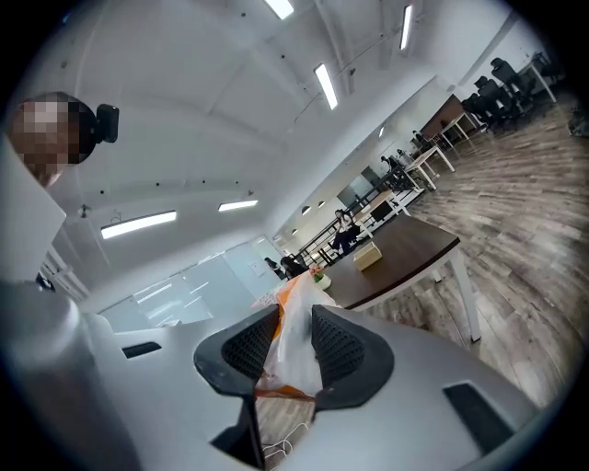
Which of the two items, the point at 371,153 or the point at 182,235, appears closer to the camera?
the point at 182,235

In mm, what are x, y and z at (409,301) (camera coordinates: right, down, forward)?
(1104, 618, 1054)

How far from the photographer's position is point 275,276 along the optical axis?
404.1 centimetres

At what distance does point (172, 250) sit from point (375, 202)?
4.59 m

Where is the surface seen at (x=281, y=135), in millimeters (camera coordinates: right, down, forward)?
(-357, -2649, 3138)

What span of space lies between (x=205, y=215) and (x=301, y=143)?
3462mm

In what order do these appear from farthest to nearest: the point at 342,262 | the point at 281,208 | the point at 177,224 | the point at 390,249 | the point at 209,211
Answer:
the point at 281,208, the point at 209,211, the point at 177,224, the point at 342,262, the point at 390,249

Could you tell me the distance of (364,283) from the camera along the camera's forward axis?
62.7 centimetres

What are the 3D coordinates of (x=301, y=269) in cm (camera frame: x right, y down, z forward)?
(12.3, 61.9, 260.0)

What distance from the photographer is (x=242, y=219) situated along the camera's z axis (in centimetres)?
458.9

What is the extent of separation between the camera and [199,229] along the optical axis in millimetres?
3262

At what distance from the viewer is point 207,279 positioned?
2.72 meters

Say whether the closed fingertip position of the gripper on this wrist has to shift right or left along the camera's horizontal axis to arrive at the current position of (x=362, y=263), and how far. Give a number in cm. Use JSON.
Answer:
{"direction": "right", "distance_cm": 39.6}

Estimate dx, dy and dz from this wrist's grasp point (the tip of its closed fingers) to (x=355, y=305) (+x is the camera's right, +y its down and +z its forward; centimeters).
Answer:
(27.5, 24.9, 44.4)

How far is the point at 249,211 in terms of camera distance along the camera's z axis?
185.96 inches

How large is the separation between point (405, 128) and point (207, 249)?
8256 mm

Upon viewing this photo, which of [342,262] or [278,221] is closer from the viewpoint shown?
[342,262]

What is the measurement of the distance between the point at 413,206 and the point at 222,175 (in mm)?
4590

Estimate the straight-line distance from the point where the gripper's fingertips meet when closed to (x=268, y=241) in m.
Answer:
4.85

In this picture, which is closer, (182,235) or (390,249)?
(390,249)

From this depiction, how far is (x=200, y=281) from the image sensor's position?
2.59 meters

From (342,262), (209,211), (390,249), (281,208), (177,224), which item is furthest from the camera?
(281,208)

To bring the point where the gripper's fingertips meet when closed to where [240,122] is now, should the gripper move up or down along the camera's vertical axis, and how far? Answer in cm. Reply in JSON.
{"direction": "up", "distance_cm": 232.0}

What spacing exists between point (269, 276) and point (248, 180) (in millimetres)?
2837

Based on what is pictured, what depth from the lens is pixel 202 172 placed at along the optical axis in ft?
8.22

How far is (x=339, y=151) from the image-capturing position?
3362 mm

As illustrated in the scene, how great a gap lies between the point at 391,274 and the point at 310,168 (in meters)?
3.91
